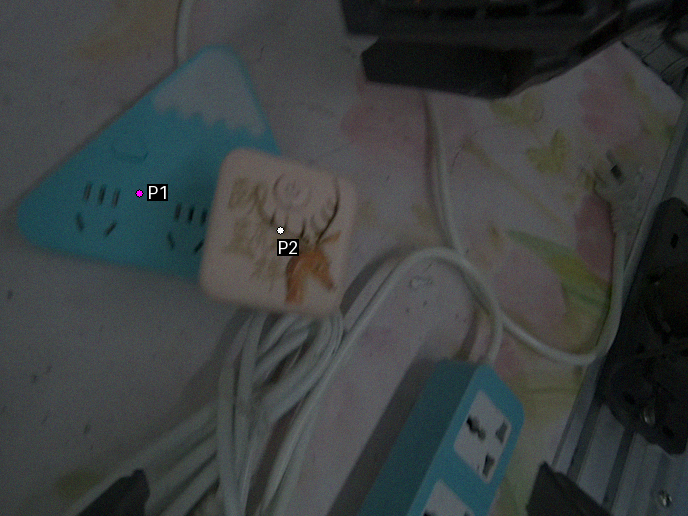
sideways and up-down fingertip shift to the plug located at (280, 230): 2.3 centimeters to the left, then 3.0 centimeters up
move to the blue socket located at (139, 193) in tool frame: 10.0 centimeters to the left, then 2.9 centimeters up, then 13.4 centimeters forward
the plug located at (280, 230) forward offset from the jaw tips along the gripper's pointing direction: 8.3 centimeters
